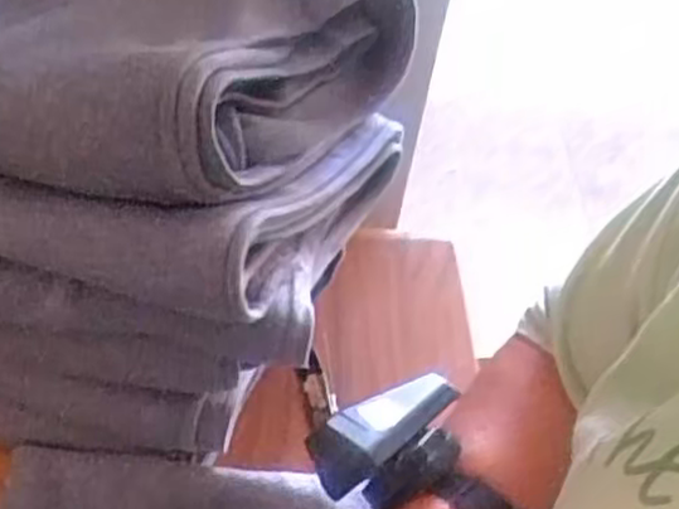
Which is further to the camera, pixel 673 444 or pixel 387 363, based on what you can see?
pixel 387 363

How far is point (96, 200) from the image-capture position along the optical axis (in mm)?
457

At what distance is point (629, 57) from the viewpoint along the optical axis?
85.8cm

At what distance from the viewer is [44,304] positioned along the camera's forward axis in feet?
1.593

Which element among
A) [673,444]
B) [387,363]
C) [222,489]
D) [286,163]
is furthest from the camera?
[387,363]

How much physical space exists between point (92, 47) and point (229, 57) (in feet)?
0.222

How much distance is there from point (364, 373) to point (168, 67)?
0.326 meters

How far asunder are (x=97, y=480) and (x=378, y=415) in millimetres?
253

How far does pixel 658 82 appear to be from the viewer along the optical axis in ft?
2.890

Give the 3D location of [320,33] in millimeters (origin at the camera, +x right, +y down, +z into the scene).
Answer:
(-11, -123, 519)

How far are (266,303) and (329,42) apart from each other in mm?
153

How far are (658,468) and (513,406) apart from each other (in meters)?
0.122

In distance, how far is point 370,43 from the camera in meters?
0.536

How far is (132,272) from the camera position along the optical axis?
1.490 feet

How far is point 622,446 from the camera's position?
0.930 feet

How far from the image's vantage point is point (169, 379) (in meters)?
0.521

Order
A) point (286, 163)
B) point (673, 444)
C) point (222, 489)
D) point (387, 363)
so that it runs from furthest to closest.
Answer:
point (387, 363) → point (222, 489) → point (286, 163) → point (673, 444)

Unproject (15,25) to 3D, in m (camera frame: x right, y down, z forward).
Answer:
(-0.184, -0.129, 0.518)

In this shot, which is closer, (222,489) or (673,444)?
(673,444)

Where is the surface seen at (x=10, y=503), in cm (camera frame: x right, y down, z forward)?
(-20.5, 15.5, 54.5)

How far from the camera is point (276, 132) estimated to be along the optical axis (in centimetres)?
49.4

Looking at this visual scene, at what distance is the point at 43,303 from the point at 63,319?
0.048 feet
